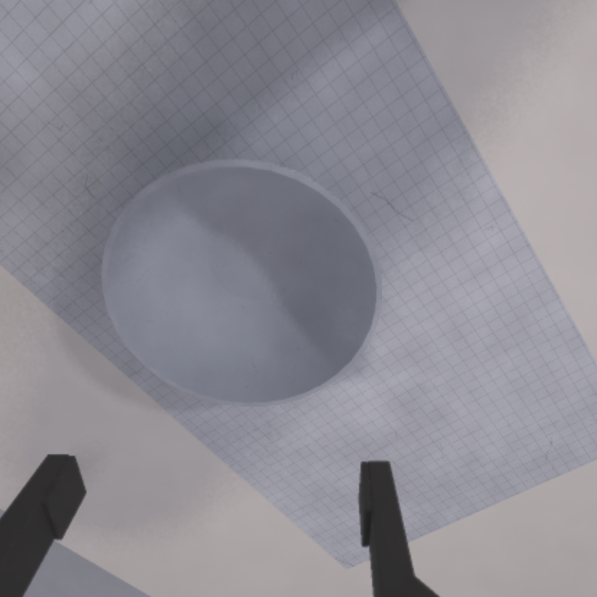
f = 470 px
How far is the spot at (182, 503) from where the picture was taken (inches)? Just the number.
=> 15.8
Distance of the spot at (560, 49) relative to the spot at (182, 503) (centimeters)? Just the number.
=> 41.2
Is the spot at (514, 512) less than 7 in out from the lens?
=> no
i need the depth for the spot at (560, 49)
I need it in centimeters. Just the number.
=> 23.0
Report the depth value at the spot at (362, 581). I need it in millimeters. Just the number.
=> 449
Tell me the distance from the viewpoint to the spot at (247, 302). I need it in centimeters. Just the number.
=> 30.1
